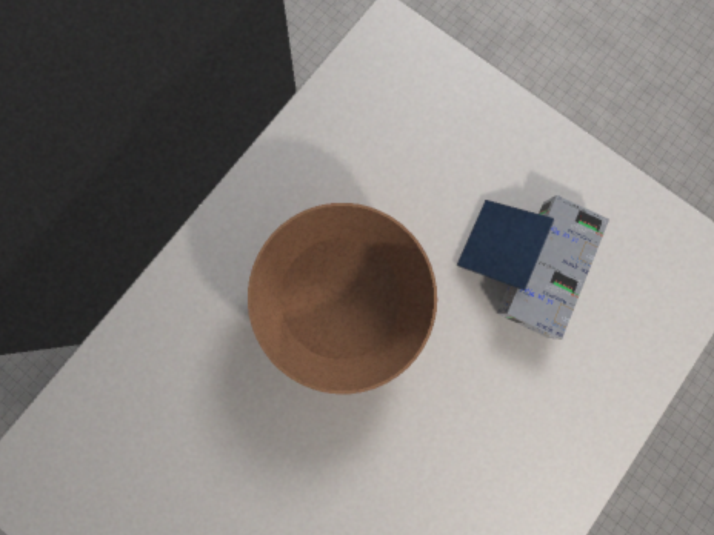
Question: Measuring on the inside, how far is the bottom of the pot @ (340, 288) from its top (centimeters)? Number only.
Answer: 8

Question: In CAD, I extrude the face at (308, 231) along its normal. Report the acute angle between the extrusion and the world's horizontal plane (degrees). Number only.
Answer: 17

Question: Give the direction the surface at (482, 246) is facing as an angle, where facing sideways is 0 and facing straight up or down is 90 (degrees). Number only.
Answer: 61

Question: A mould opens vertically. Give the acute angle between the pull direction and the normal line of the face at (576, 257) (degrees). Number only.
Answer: 0

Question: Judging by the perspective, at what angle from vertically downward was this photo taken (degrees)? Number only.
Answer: 6

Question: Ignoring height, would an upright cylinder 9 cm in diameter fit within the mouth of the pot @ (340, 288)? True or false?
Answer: True

